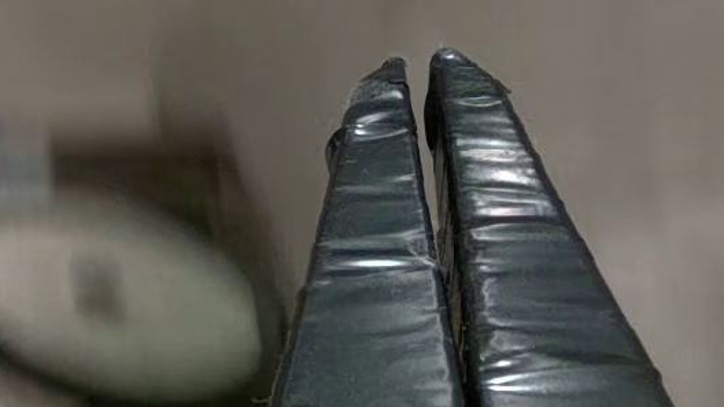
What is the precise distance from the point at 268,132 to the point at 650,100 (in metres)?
0.285

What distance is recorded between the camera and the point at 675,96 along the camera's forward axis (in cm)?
59.3

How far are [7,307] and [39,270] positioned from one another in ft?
0.196

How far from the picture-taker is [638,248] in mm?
644

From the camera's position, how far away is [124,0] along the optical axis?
0.671 m

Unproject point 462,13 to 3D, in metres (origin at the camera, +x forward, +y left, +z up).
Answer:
(0.608, -0.070, 0.134)

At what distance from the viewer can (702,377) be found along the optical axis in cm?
67.3

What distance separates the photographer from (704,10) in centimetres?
56.7

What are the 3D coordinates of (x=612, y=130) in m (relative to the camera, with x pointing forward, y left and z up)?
(0.614, -0.175, 0.052)

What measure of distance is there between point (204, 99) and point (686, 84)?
357mm

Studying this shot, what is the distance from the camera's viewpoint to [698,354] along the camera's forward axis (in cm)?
66.7

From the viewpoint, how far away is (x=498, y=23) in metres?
0.605

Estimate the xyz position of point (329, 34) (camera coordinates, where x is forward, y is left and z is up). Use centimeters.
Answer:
(64.0, 2.5, 12.5)

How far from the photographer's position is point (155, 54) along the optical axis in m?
0.682

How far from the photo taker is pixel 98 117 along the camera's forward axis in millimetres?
710
